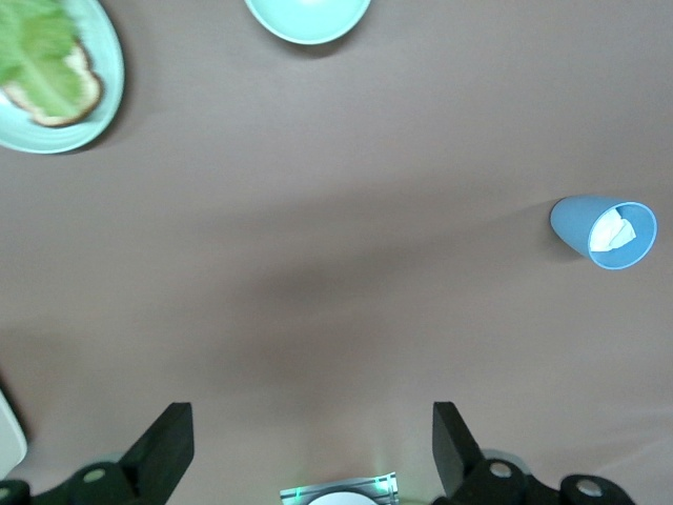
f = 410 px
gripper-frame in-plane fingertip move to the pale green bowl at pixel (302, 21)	3.2 cm to the left, 29.6 cm up
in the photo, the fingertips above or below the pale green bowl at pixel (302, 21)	below
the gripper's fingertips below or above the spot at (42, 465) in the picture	above
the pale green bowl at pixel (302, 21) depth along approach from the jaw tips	31.0 cm
